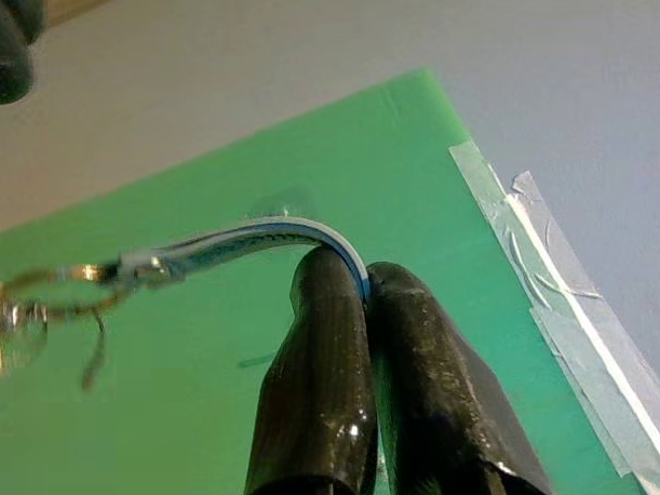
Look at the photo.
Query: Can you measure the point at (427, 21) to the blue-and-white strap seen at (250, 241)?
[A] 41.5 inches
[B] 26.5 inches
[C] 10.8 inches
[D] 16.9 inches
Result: D
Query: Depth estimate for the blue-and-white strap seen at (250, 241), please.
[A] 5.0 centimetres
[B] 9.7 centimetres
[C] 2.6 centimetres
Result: B
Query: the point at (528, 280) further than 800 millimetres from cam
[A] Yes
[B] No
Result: B
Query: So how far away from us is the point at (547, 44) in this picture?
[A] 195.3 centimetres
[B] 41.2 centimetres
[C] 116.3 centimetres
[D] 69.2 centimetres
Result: B
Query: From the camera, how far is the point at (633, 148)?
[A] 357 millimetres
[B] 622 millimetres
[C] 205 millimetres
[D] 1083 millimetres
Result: A
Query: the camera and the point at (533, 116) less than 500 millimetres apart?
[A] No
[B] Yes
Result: B
